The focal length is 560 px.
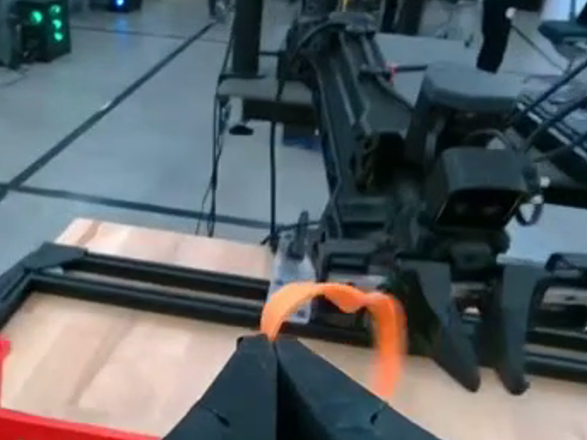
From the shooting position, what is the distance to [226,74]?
3.253ft

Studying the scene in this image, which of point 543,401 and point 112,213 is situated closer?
point 543,401

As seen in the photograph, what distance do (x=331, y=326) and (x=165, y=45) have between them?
5.01 m

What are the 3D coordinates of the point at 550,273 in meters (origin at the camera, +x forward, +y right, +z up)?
(0.368, 0.159, -0.034)

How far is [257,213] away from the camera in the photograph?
101.79 inches

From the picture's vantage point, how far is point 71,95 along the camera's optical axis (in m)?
3.77

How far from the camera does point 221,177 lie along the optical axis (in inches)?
113.20

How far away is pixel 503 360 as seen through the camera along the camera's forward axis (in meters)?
0.33

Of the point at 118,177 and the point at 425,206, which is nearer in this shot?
the point at 425,206

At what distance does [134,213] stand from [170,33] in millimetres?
3514

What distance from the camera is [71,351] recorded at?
21.61 inches

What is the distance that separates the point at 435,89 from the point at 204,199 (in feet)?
7.64

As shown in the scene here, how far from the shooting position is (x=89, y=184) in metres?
2.67

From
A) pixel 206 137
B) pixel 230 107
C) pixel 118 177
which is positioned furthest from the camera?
pixel 206 137

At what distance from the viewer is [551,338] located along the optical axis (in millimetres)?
646

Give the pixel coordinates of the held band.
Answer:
[387, 341]

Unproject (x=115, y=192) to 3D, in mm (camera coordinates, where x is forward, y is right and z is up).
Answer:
(2628, -870, 134)

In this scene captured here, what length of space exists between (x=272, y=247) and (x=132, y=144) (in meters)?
2.60
